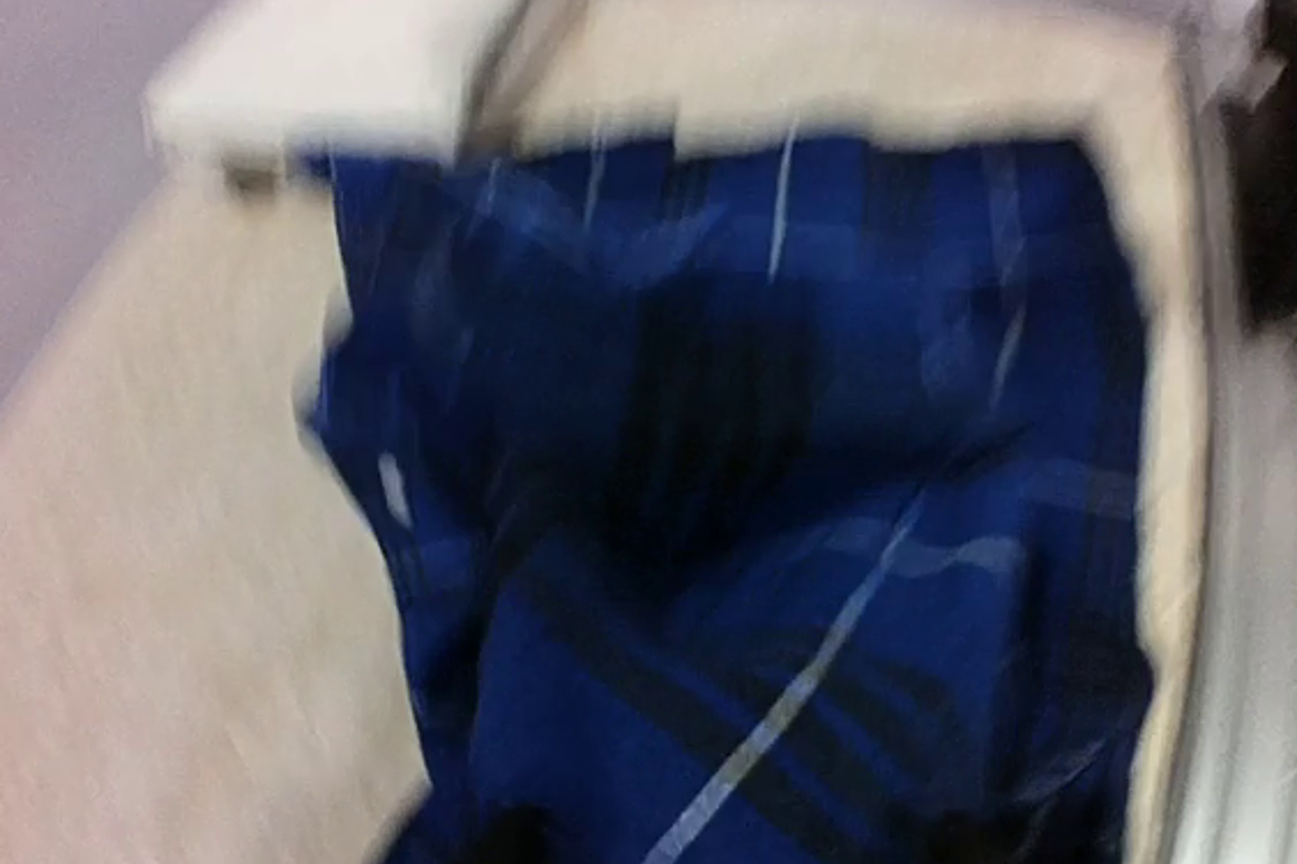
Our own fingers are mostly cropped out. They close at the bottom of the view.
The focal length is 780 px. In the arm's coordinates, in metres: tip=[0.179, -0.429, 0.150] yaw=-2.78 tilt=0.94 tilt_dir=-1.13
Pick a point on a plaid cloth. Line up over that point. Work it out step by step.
Plaid cloth: pixel (733, 457)
Going straight down, the gripper lands at: (784, 844)
Error right in the image: about -0.015 m
Error up in the image: about 0.132 m
Image right, in the arm's axes = (cos(yaw), sin(yaw)) = (cos(-2.78), sin(-2.78)) = (-0.935, -0.354)
Image up, in the arm's axes = (-sin(yaw), cos(yaw)) = (0.354, -0.935)
Move = error right * image right + error up * image up = -0.015 * (-0.935, -0.354) + 0.132 * (0.354, -0.935) = (0.061, -0.118) m
New position = tip + move = (0.179, -0.429) + (0.061, -0.118) = (0.240, -0.547) m
Length of the move = sqrt(0.061^2 + (-0.118)^2) = 0.133 m
Lined up before the move (within 0.02 m)? 0.133 >= 0.02, so no
